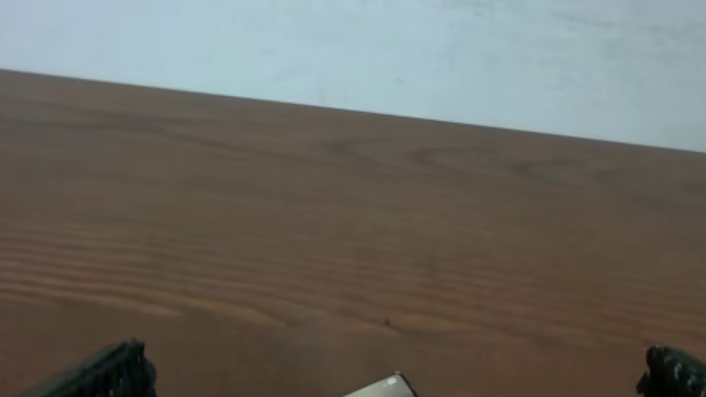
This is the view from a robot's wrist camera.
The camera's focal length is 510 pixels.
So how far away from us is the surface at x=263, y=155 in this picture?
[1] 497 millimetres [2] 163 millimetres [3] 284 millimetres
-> [1] 497 millimetres
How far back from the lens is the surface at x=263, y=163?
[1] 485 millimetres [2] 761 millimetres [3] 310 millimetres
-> [1] 485 millimetres
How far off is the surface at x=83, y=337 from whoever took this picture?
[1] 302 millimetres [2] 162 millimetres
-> [1] 302 millimetres
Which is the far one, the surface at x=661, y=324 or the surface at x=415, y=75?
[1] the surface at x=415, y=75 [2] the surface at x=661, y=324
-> [1] the surface at x=415, y=75
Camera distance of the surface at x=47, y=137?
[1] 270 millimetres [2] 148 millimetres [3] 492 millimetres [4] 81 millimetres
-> [3] 492 millimetres
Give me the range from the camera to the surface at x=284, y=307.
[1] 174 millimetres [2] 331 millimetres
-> [2] 331 millimetres
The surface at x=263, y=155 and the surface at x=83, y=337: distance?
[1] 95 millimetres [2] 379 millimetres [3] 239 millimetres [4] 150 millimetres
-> [3] 239 millimetres
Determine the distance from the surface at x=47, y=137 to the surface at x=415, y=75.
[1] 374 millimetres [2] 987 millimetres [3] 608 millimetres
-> [1] 374 millimetres
